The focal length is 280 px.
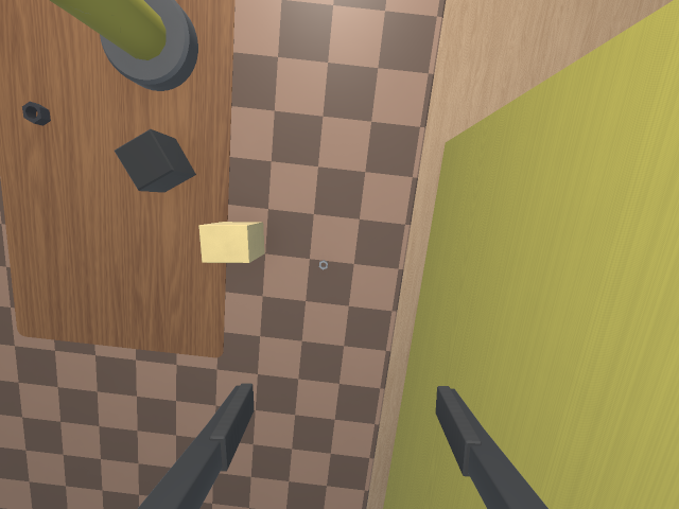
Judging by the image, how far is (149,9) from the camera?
0.826 feet

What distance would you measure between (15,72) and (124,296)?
0.871ft

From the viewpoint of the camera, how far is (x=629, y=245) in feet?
0.99

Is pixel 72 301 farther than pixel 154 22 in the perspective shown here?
Yes

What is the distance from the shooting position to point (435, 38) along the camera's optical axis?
0.28 m

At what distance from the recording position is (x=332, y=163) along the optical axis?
0.31 metres

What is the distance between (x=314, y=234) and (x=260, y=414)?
0.25 meters

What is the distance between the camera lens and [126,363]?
1.183 ft

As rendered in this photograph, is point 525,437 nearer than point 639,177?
No

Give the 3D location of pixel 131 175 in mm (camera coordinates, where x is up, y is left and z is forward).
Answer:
(78, 205, 275)

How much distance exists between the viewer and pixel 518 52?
2.937ft

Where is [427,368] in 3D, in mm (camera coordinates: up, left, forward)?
(-358, -275, 877)

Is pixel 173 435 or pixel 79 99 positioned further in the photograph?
pixel 173 435

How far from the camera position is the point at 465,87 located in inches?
36.12

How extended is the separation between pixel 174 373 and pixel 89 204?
0.23 meters

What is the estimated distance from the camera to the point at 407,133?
0.30 m

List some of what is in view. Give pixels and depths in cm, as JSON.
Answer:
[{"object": "block", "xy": [231, 242], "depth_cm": 27.3}, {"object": "nut", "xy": [32, 110], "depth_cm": 30.4}]

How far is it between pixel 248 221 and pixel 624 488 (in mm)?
479
